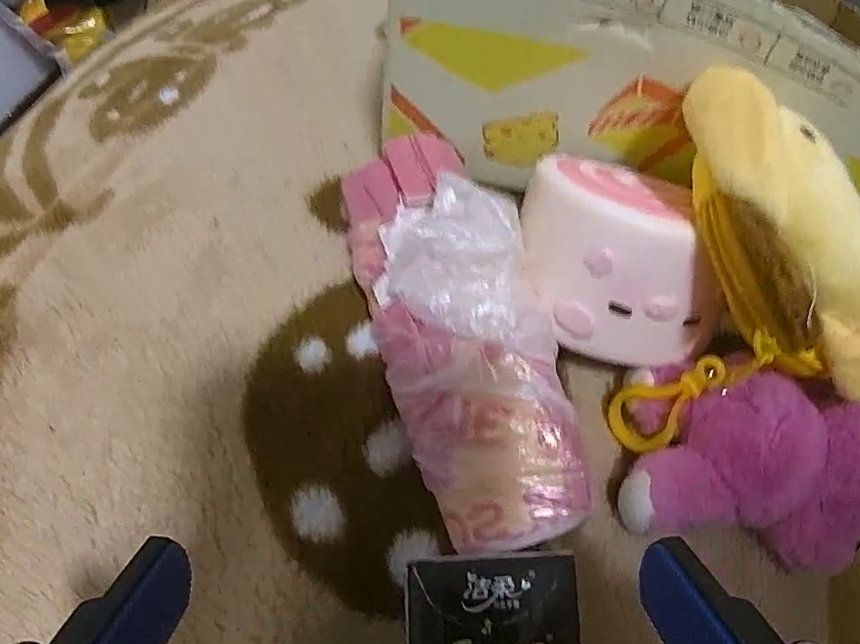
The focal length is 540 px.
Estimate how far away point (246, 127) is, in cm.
21.9
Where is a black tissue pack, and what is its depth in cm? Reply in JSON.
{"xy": [492, 629], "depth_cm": 12.8}
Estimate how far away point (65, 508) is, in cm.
14.7
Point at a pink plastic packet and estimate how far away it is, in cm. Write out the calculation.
Pixel: (488, 414)
Opposite edges: (385, 365), (546, 316)
Size in the image = √((546 − 385)² + (365 − 316)²) = 168 px
Physical size ≈ 5.0 cm
Depth = focal length × physical size ÷ size in the image = 540 × 5.0 ÷ 168 = 16.1 cm
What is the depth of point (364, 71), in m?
0.241
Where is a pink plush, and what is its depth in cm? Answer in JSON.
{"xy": [771, 457], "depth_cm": 13.3}
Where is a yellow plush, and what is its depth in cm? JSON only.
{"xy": [800, 254], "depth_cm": 11.1}
